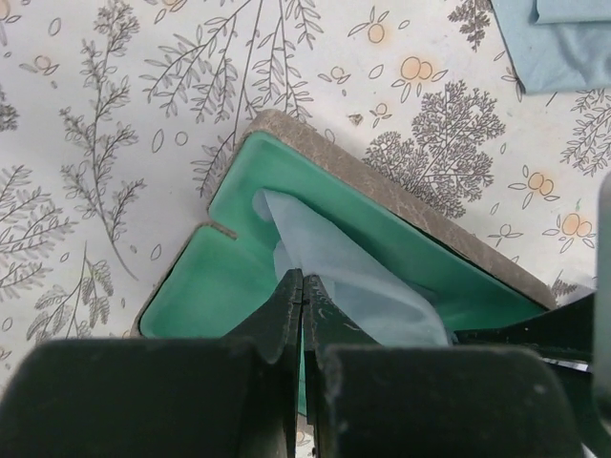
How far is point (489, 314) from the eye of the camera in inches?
7.33

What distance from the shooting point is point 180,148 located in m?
0.181

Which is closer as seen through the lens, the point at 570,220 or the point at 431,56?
the point at 431,56

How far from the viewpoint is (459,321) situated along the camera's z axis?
0.655 feet

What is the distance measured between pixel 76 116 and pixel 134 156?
1.20 inches

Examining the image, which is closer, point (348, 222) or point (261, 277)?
point (348, 222)

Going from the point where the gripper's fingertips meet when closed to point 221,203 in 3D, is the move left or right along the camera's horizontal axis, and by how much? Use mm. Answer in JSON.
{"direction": "left", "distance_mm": 37}

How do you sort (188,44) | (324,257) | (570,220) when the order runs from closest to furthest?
(324,257), (188,44), (570,220)

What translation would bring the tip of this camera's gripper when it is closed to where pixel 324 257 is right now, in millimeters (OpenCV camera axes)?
(9, -9, 1)

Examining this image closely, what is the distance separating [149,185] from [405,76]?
0.138m

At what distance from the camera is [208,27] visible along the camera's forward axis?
0.558 ft

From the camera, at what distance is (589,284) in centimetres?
22.7

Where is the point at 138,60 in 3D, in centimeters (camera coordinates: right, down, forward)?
(-7.7, -7.9, 17.0)

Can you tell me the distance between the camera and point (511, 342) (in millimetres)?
149

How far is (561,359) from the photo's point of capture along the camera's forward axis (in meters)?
0.122

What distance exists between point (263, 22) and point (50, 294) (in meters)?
0.172

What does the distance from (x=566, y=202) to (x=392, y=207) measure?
130 millimetres

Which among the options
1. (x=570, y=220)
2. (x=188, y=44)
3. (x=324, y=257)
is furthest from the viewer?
(x=570, y=220)

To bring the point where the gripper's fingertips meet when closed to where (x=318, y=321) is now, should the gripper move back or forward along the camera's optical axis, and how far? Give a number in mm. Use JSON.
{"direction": "back", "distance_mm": 56}

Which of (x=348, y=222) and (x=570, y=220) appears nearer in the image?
(x=348, y=222)

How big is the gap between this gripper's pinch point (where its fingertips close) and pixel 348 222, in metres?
0.036

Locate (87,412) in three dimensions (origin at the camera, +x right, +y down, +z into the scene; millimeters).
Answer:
(-18, 14, 29)

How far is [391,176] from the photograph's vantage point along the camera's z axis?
0.197 meters

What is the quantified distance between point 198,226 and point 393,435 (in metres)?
0.171

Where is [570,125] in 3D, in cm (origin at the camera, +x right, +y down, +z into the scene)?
(14.5, -5.9, 20.3)

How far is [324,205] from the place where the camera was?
6.45 inches

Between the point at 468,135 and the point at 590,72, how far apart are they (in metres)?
0.069
